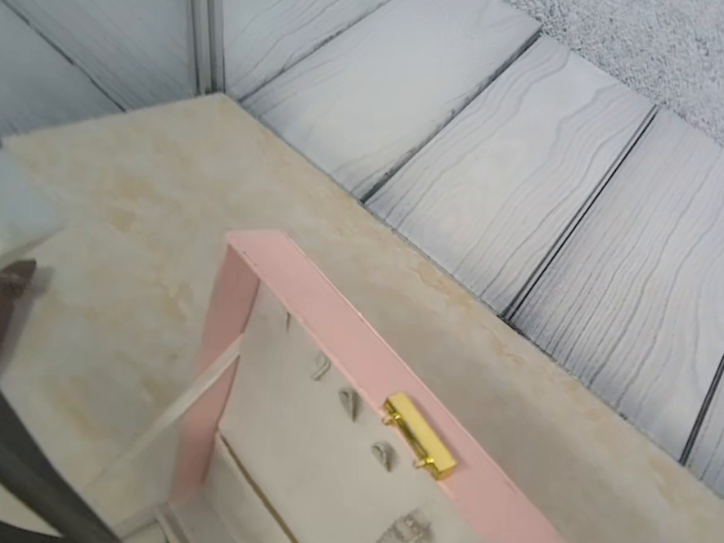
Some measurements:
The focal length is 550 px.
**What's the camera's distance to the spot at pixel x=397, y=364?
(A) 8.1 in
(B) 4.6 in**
A

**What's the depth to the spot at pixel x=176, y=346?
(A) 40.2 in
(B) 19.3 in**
B

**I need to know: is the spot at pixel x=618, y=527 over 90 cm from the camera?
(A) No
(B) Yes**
A

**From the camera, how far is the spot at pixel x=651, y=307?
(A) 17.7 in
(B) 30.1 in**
A

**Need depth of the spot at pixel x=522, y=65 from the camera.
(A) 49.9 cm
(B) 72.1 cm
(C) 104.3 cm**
A

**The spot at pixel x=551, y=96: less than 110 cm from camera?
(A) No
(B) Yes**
B

